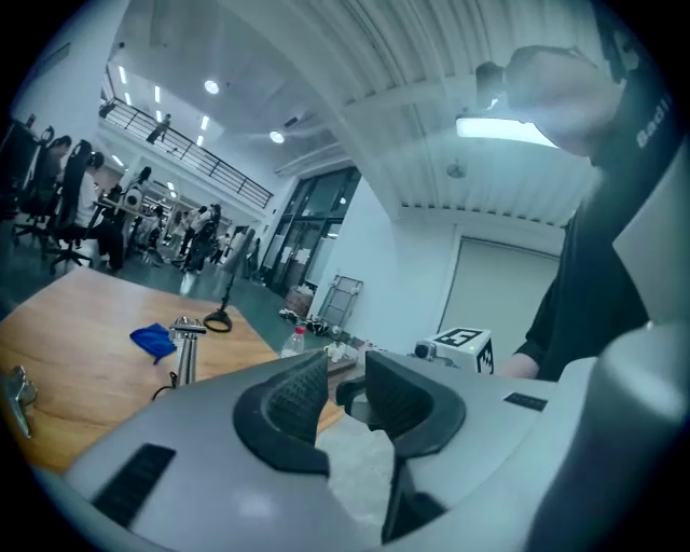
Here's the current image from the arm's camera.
deeper object, the spot at pixel 303,134 vs the spot at pixel 404,315 = spot at pixel 303,134
sensor-to-spot at pixel 300,283 distance (meters) = 4.11
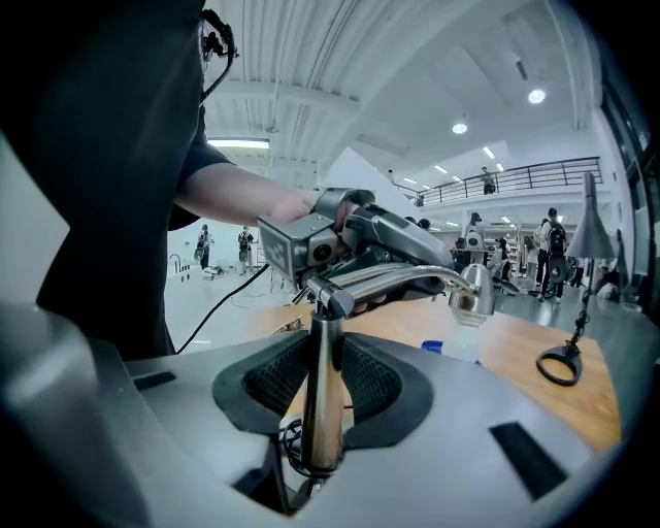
deeper object, the spot at pixel 369,208 vs the spot at pixel 318,132 = spot at pixel 318,132
sensor-to-spot at pixel 314,243 distance (meters) = 0.13
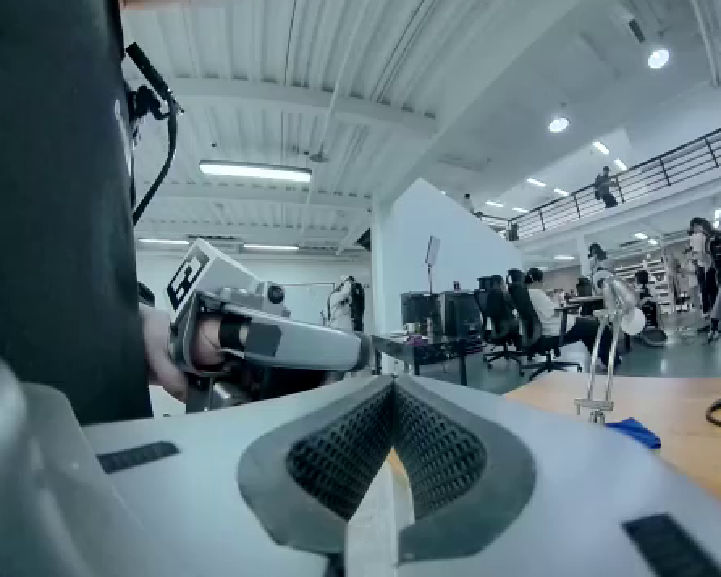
deeper object, the spot at pixel 362,162 vs the spot at pixel 246,168 = spot at pixel 362,162
sensor-to-spot at pixel 540,369 distance (meters) = 2.09
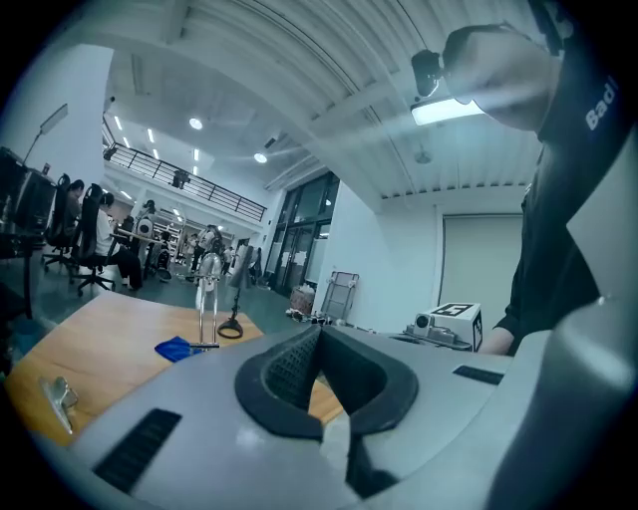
deeper object, the spot at pixel 263,121 vs the spot at pixel 421,203 = spot at pixel 263,121
sensor-to-spot at pixel 381,275 distance (meters) = 2.47
